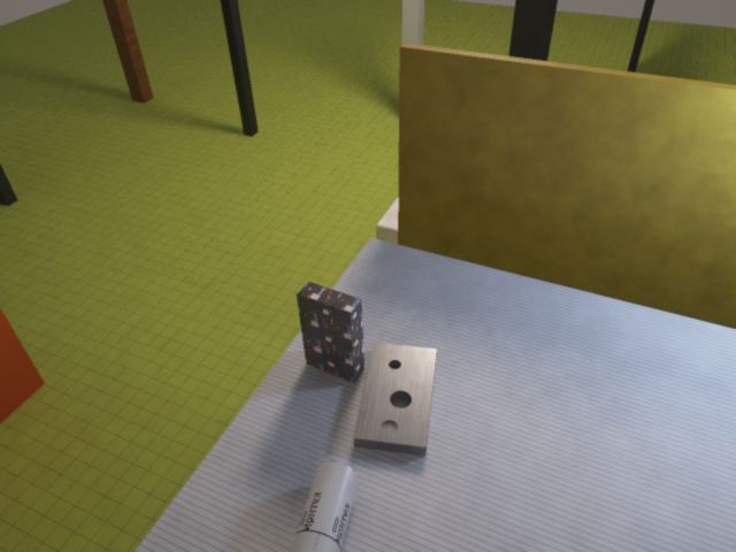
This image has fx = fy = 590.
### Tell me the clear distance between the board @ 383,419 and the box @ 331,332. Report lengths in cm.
0.9 centimeters.

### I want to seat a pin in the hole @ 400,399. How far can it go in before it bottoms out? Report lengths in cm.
1.5 centimeters.

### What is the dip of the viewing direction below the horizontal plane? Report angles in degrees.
40°.

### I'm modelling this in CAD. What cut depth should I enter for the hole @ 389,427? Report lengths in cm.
0.4 centimeters.

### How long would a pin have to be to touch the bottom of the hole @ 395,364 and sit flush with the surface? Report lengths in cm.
1.2 centimeters.

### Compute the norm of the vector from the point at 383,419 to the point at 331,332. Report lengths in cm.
13.7 centimeters.

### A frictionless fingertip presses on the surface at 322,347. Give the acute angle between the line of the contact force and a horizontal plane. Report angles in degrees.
0°.

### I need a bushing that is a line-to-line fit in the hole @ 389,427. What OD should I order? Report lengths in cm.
2.3 centimeters.

